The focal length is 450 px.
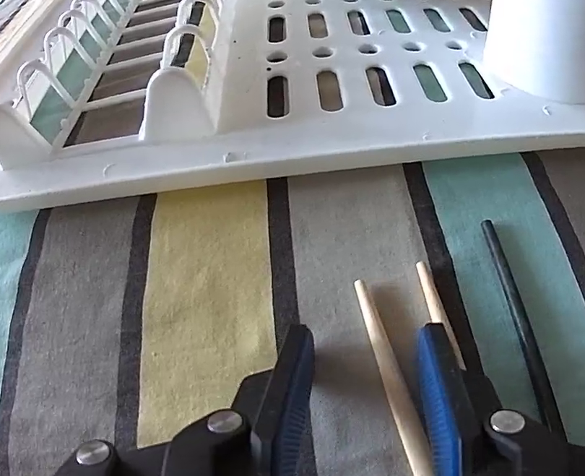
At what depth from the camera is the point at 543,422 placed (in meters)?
0.10

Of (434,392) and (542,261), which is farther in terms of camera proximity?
(542,261)

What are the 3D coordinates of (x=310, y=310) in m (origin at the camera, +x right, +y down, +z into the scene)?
(0.005, 0.023, 0.136)

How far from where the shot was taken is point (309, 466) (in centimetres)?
11.0

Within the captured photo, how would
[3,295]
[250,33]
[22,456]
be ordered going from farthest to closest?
[250,33] > [3,295] > [22,456]

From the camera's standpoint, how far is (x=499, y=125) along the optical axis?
15.8 cm

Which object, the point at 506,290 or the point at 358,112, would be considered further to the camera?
the point at 358,112

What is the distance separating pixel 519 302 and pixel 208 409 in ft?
0.33

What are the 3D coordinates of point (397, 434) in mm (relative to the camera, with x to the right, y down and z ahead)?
(27, 55, 112)

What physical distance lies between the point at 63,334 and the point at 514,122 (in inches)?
7.43

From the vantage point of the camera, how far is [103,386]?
0.13 m

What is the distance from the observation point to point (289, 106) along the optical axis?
0.595 feet

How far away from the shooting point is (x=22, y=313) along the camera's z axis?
145 millimetres

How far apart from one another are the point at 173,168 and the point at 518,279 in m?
0.13

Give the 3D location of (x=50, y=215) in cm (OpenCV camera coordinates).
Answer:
(-10.4, -0.8, 17.0)

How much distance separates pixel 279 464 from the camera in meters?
0.07

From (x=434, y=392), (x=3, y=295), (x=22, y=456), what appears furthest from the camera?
(x=3, y=295)

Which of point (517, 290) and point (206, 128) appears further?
point (206, 128)

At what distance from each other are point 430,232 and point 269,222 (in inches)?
2.23

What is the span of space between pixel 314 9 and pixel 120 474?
9.71 inches

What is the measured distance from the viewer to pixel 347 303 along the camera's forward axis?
13.7 cm

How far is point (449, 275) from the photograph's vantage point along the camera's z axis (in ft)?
0.45

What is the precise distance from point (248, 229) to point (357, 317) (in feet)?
0.16
